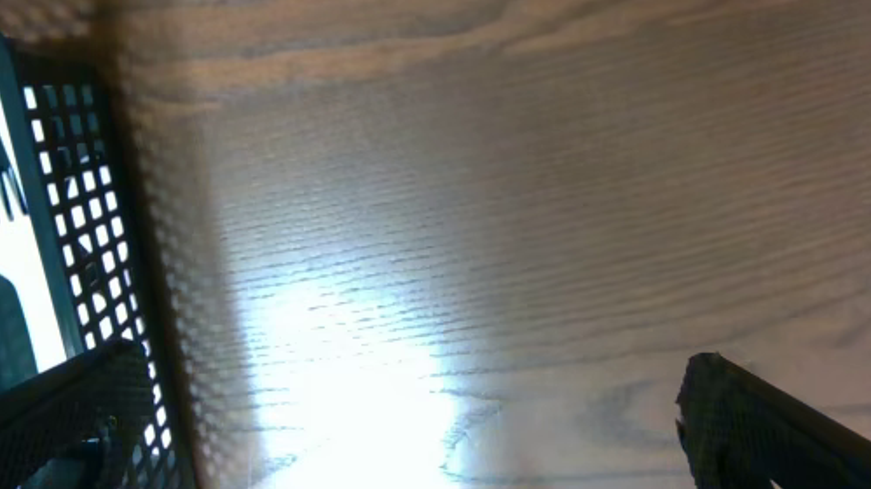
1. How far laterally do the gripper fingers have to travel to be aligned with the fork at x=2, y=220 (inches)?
7.8 inches left
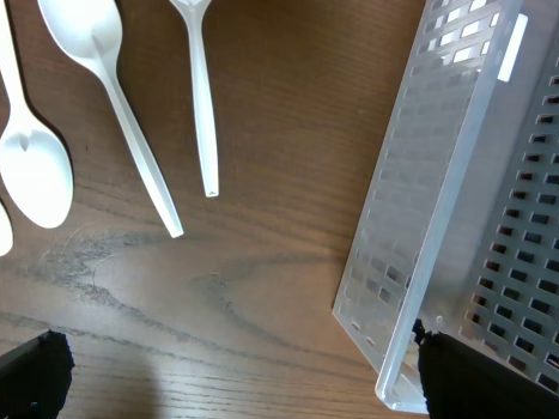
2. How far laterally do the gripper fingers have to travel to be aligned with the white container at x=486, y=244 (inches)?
7.3 inches right
